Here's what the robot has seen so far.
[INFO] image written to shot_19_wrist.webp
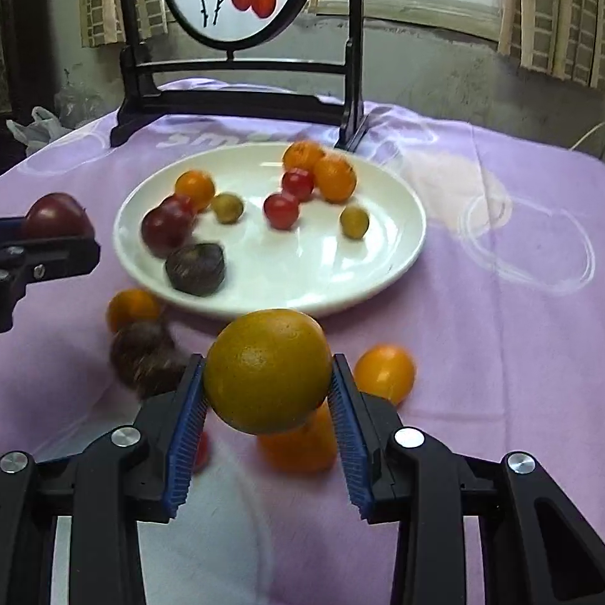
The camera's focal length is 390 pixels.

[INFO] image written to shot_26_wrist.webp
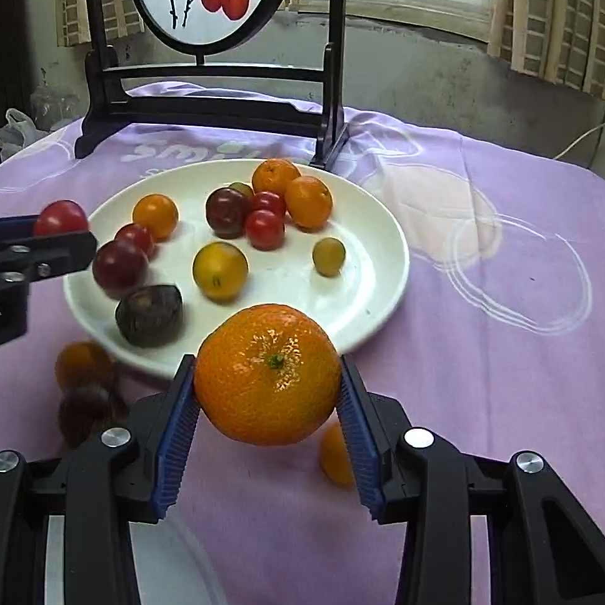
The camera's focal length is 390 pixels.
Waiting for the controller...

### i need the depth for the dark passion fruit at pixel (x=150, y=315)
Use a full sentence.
By my estimate, the dark passion fruit at pixel (x=150, y=315) is 8.9 inches from the camera.

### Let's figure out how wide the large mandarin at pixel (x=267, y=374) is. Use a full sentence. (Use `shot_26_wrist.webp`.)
In reality, the large mandarin at pixel (x=267, y=374) is 1.6 inches wide.

